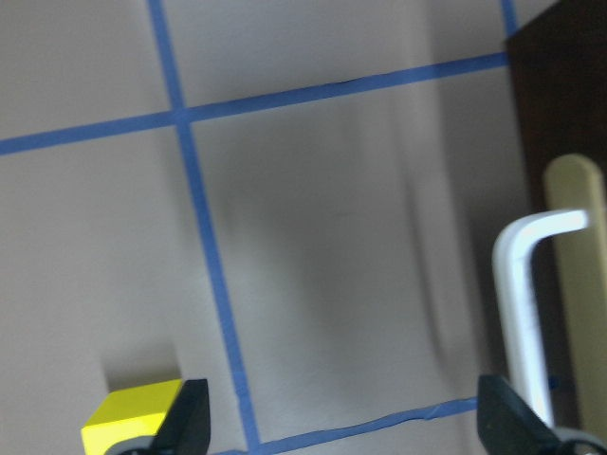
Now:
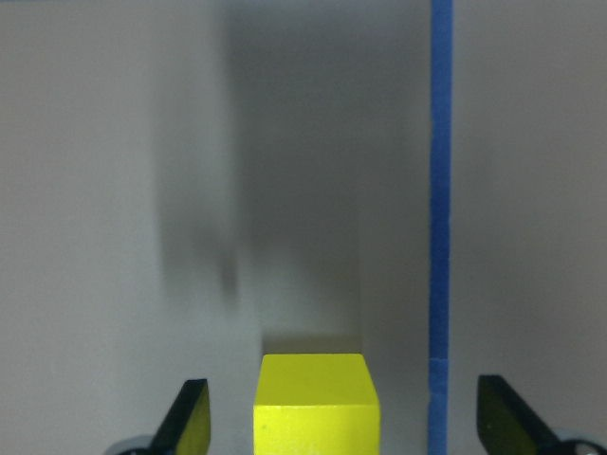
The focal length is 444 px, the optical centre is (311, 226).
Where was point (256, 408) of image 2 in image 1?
[83, 428]
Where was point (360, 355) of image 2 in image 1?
[180, 380]
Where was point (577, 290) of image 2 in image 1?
[323, 306]
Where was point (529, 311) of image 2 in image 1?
[294, 326]
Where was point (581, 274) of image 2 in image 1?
[323, 294]
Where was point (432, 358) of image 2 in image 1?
[233, 372]
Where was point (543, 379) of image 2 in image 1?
[317, 372]
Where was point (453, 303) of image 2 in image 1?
[239, 331]
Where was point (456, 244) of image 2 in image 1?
[231, 290]
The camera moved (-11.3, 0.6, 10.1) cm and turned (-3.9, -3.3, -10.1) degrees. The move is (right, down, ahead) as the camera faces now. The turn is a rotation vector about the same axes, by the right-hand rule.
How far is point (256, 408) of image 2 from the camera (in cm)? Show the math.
Same point in image 1: (83, 428)
Lens distortion: small
With the camera's turn undone = (83, 428) rotated by (3.9, 3.3, 10.1) degrees = (92, 349)
Parallax in x = 92 − 256 = -164 px
Pixels from centre = 92 − 311 = -219 px
Depth = (focal length × move right − pixels from centre × move ahead) ÷ parallax = (444 × (-11.3) − (-219) × 10.1) ÷ (-164) = (-5017.2 − (-2211.9)) ÷ (-164) = -2805.3 ÷ (-164) = 17.1 cm
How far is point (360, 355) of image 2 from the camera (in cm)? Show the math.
Same point in image 1: (180, 380)
Lens distortion: small
With the camera's turn undone = (180, 380) rotated by (3.9, 3.3, 10.1) degrees = (188, 323)
Parallax in x = 188 − 360 = -172 px
Pixels from centre = 188 − 311 = -123 px
Depth = (focal length × move right − pixels from centre × move ahead) ÷ parallax = (444 × (-11.3) − (-123) × 10.1) ÷ (-172) = (-5017.2 − (-1242.3)) ÷ (-172) = -3774.9 ÷ (-172) = 21.9 cm
